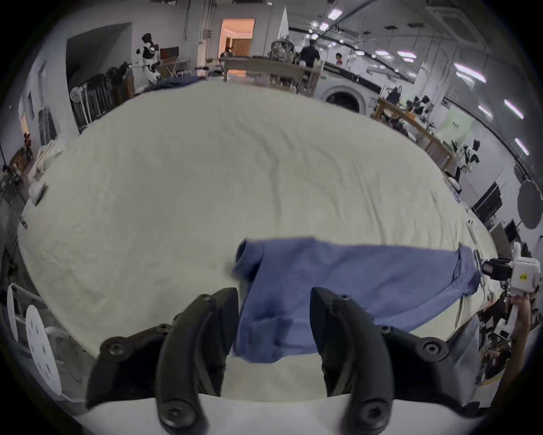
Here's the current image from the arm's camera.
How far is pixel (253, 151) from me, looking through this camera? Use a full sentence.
By my estimate, pixel (253, 151) is 285 mm from the camera.
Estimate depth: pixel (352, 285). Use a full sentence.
The distance between the lens and pixel (352, 285) is 173 mm.
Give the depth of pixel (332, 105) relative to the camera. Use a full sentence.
In this image, the depth of pixel (332, 105) is roughly 741 mm.
